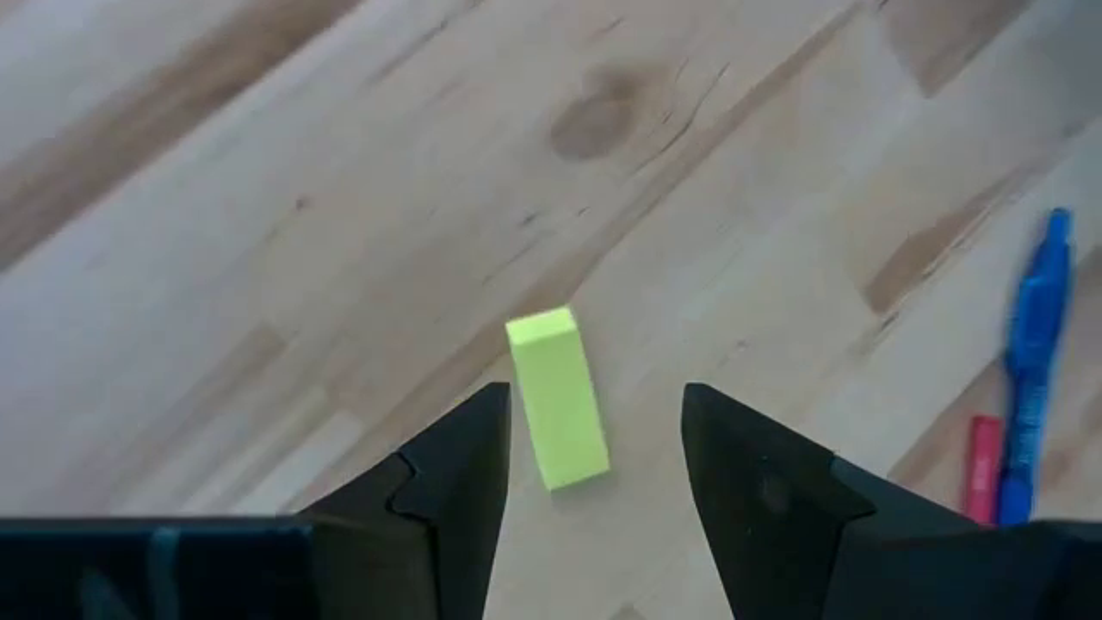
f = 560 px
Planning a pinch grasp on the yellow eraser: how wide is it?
2 cm
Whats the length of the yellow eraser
5 cm
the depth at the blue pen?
20 cm
